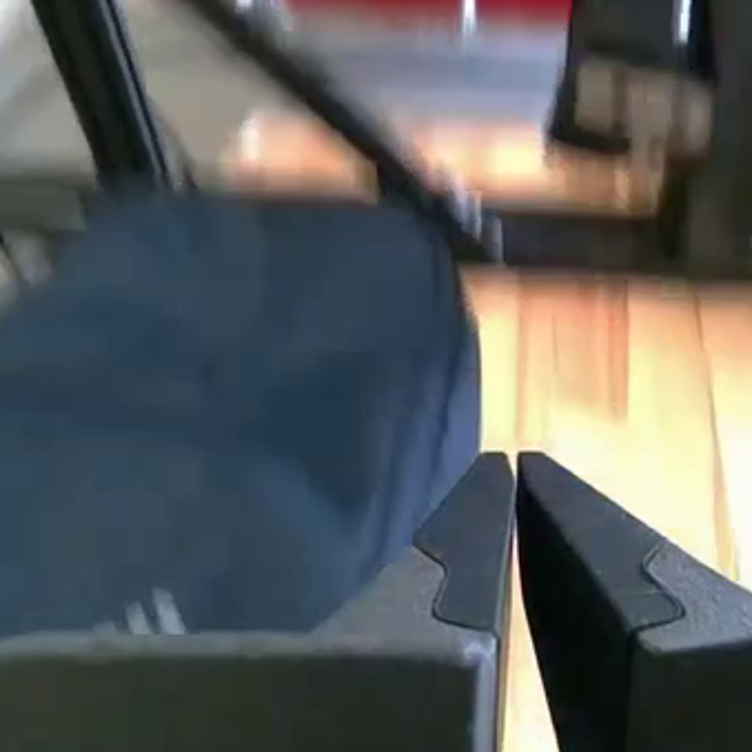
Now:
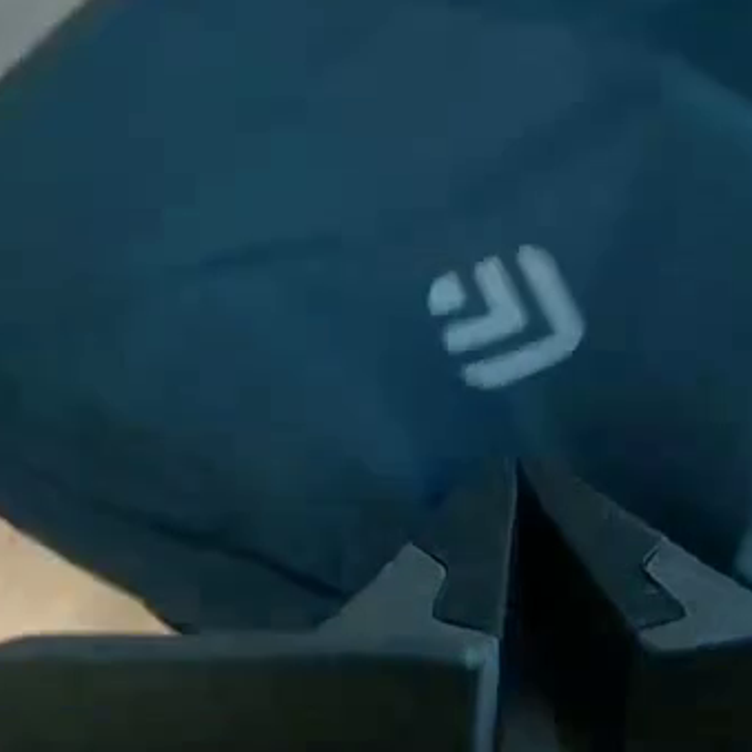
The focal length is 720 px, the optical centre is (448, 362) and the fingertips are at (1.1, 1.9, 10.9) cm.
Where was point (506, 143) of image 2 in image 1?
[142, 520]
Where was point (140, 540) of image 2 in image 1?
out of view
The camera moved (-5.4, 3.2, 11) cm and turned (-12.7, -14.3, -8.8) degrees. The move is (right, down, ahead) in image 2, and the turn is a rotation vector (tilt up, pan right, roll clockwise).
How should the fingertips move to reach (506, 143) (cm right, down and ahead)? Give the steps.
Same point in image 1: (142, 520)
Lens distortion: small
Without the rotation = (142, 520) rotated by (12.7, 14.3, 8.8) degrees = (334, 321)
Parallax in y = 321 - 143 = 178 px
Pixels from centre = 321 - 362 = -41 px
Depth = (focal length * move down - pixels from centre * move ahead) / parallax = (720 * 3.2 - (-41) * 11) / 178 = (2304 - (-451)) / 178 = 2755 / 178 = 15.5 cm
Right of the camera = (x - centre x) * depth / focal length = (506 - 448) * 15.5 / 720 = 1.2 cm
Down from the camera = (y - centre y) * depth / focal length = (143 - 362) * 15.5 / 720 = -4.7 cm
From the fingertips = (right, down, depth) - fingertips = (1.2, -4.7, 15.5) - (1.1, 1.9, 10.9) = (0.1, -6.6, 4.6) cm
Would closing now pinch that exact spot? no
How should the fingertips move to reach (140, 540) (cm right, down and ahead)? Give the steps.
Same point in image 1: out of view, so can't triangulate
Depth ≈ 13.1 cm
Right of the camera = (x - centre x) * depth / focal length = (140 - 448) * 13.1 / 720 = -5.6 cm
Down from the camera = (y - centre y) * depth / focal length = (540 - 362) * 13.1 / 720 = 3.2 cm
From the fingertips = (right, down, depth) - fingertips = (-5.6, 3.2, 13.1) - (1.1, 1.9, 10.9) = (-6.7, 1.3, 2.2) cm
Would closing now pinch that exact spot? no
